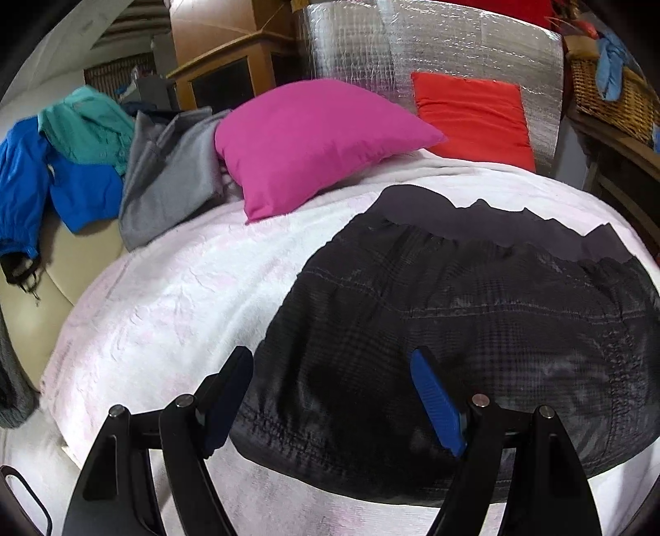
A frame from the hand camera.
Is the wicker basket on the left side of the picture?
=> No, it's on the right.
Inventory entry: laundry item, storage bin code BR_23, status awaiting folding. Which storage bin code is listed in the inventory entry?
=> The storage bin code listed is BR_23.
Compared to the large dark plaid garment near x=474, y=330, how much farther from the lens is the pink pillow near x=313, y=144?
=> around 0.219 m
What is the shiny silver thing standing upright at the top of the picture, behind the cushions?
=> It is a sheet of reflective, foil-like material.
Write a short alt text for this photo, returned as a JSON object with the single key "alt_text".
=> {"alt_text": "A dark garment spread on a pale bed with bright cushions behind it and robot gripper fingers in the foreground"}
